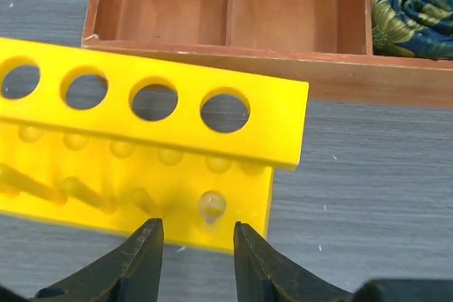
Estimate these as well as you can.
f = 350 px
the wooden compartment tray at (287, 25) along-axis distance ahead of gripper	17.7 cm.
Euclidean distance to the yellow six-hole tube rack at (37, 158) from fingertips	13.9 cm.
required lateral move for the wooden compartment tray	Right.
